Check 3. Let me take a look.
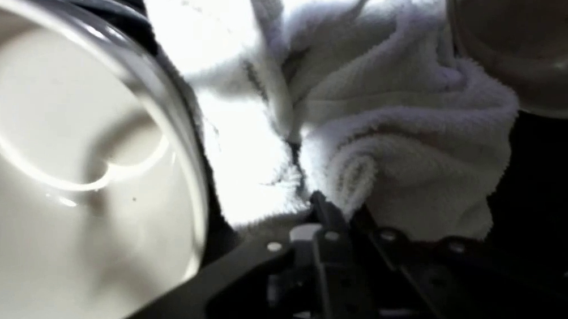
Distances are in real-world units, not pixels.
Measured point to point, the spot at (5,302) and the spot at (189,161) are 0.131 m apart.
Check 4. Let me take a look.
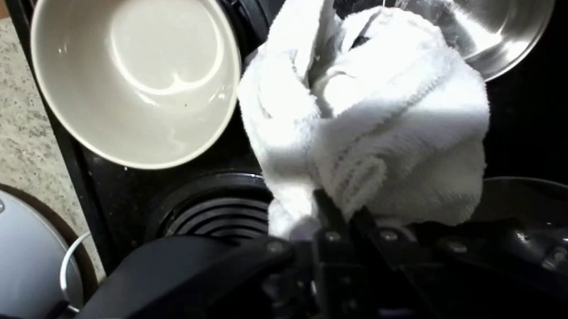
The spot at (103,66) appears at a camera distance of 0.352 m.
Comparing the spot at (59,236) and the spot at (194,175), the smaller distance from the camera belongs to the spot at (194,175).
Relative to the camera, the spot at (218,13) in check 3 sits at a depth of 0.150 m.
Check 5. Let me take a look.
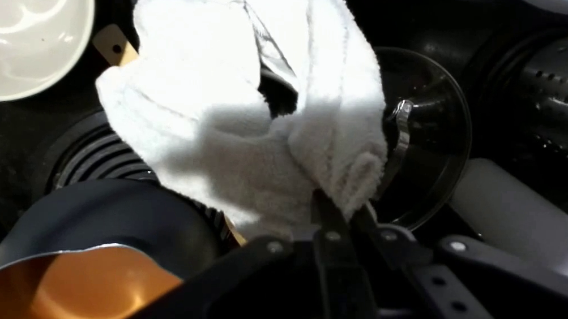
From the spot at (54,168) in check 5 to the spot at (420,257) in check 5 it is 0.392 m.
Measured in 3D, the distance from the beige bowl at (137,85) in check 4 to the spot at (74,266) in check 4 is 0.263 m.
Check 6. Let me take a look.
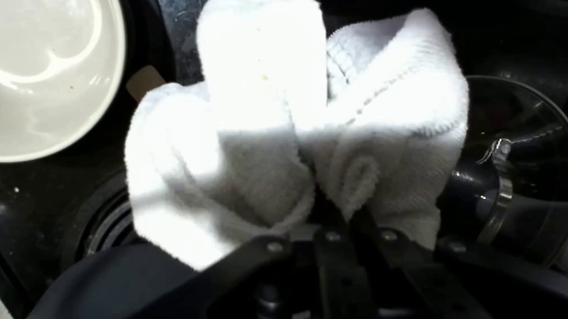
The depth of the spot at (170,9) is 0.314 m.
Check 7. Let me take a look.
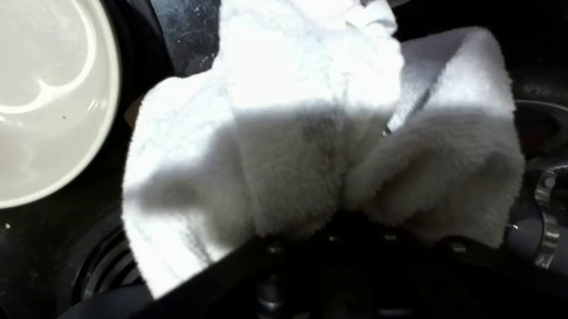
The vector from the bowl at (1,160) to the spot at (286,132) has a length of 0.216 m.
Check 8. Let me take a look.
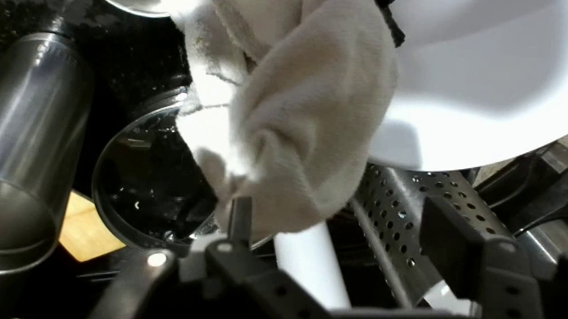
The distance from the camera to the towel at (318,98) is 0.170 m.
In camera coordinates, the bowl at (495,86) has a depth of 0.341 m.
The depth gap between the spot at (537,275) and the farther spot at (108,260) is 0.386 m.
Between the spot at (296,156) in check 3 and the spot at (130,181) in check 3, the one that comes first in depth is the spot at (296,156) in check 3.
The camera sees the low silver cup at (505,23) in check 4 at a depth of 0.333 m.
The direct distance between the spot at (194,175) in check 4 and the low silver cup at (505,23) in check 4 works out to 0.298 m.
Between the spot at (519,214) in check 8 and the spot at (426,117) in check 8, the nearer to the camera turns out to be the spot at (426,117) in check 8.
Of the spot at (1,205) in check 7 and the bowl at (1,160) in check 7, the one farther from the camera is the bowl at (1,160) in check 7.
